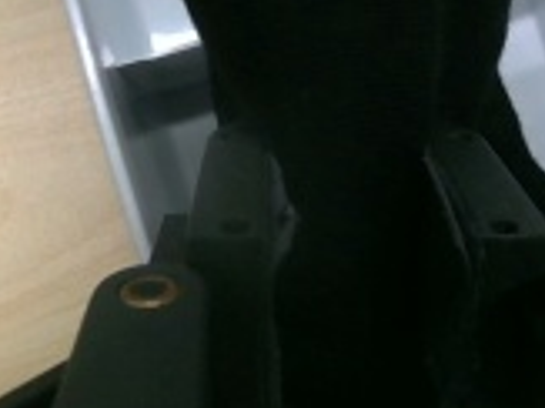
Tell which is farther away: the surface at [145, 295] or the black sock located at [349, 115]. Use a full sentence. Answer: Between the surface at [145, 295] and the black sock located at [349, 115], the one lying at greater depth is the black sock located at [349, 115].
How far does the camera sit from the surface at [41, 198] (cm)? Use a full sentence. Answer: The surface at [41, 198] has a depth from the camera of 20.1 centimetres.
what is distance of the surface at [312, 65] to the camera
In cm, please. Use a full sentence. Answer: In camera coordinates, the surface at [312, 65] has a depth of 9.0 centimetres.
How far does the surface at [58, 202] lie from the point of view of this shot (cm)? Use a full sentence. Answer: From where the picture was taken, the surface at [58, 202] is about 20.1 centimetres away.
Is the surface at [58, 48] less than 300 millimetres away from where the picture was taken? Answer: yes
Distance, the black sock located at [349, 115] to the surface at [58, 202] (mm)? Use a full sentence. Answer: The black sock located at [349, 115] and the surface at [58, 202] sit about 130 millimetres from each other.
